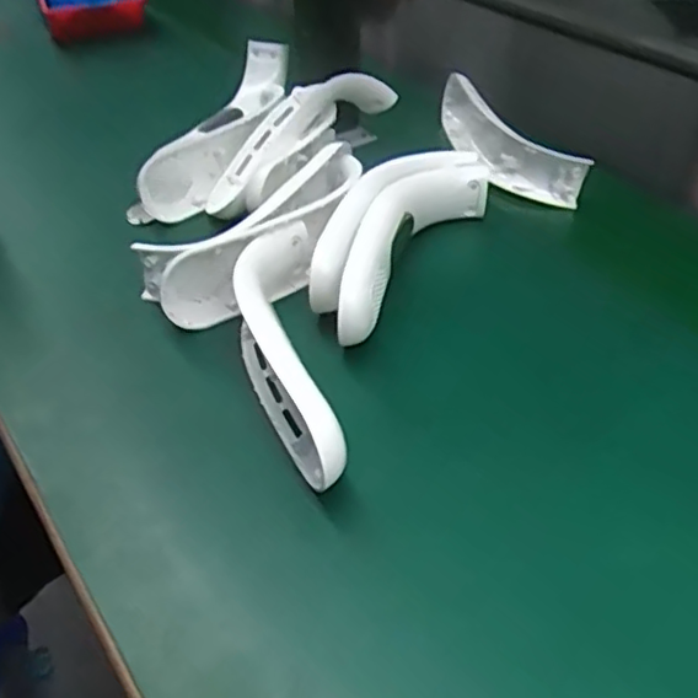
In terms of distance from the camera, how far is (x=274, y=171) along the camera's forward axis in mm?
546

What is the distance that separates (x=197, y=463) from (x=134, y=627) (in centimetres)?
8.8

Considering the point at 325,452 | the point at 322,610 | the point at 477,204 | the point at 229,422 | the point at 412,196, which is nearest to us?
the point at 322,610

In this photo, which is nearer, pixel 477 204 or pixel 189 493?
pixel 189 493

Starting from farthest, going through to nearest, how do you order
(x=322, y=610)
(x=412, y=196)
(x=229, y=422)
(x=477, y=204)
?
1. (x=477, y=204)
2. (x=412, y=196)
3. (x=229, y=422)
4. (x=322, y=610)

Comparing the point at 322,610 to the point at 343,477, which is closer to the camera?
the point at 322,610

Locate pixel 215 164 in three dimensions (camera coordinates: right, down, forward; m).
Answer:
(-0.108, -0.150, 0.607)

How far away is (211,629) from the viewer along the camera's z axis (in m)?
0.32

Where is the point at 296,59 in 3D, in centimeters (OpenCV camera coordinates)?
(-4.9, -27.0, 69.8)

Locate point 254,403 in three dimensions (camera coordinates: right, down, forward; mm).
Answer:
(-53, 31, 418)

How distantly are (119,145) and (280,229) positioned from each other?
0.60 meters

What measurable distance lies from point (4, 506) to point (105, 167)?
48.2 cm

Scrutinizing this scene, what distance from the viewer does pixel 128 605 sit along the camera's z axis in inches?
13.17

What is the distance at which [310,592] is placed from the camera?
0.33 m

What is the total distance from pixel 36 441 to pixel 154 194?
24.3 cm

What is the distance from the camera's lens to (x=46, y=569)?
0.70 metres

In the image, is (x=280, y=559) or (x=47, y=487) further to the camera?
(x=47, y=487)

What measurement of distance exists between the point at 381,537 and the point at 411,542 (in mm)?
14

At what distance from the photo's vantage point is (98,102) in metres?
0.93

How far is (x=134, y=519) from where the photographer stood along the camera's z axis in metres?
0.37

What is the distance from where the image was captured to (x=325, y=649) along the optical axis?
1.017 ft

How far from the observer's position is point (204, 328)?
0.48 metres

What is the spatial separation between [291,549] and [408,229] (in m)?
0.26
